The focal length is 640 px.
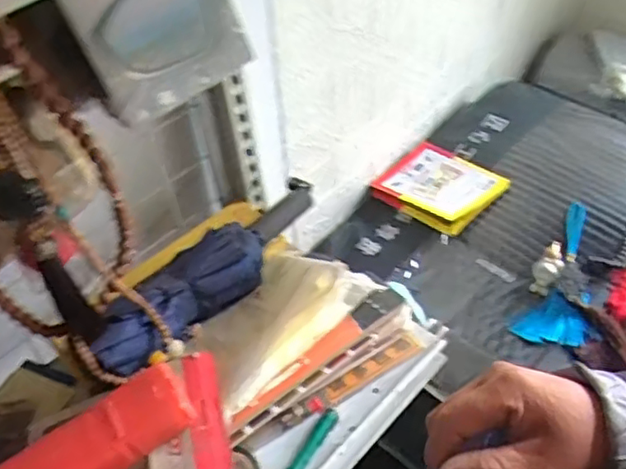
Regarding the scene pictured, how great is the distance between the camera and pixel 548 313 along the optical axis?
92.6 cm

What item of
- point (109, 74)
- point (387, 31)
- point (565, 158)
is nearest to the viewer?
point (109, 74)

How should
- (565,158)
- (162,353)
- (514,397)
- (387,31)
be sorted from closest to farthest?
(514,397), (162,353), (387,31), (565,158)

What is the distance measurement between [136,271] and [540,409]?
0.493 m

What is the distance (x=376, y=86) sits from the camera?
1.057 meters

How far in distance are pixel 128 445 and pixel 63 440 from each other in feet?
0.231

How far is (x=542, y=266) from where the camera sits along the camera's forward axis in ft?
3.135

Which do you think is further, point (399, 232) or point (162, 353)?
point (399, 232)

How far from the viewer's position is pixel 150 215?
2.370 feet

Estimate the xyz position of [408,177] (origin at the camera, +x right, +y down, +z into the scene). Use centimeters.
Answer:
(17.5, -10.5, 116.6)

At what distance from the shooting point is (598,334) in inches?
35.20

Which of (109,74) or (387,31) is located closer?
(109,74)

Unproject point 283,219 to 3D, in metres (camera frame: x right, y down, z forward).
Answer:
(-0.036, -0.019, 0.780)

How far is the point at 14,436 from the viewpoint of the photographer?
62.0 cm

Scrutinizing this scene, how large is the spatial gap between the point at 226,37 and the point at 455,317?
0.600 meters

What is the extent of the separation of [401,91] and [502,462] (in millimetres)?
836

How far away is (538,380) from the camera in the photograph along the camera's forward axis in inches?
15.73

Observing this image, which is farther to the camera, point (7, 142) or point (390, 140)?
point (390, 140)

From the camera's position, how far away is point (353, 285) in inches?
26.24

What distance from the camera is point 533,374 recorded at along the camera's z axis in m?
0.408

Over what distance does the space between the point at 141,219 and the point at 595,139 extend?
0.812 meters

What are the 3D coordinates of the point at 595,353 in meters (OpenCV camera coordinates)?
(0.393, 0.166, 0.889)

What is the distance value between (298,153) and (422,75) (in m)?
0.307
